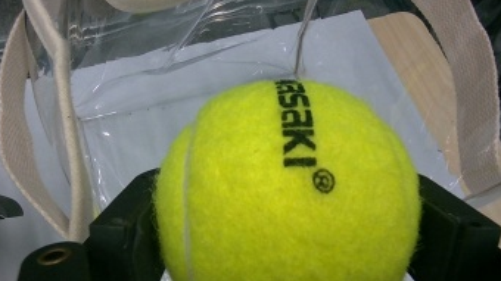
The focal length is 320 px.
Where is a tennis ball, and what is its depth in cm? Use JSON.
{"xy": [288, 203], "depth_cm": 6.1}
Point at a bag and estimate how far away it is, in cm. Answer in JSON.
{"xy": [450, 58], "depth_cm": 19.2}
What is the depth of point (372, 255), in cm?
6.3
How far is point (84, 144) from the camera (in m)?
0.31
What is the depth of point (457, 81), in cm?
18.6
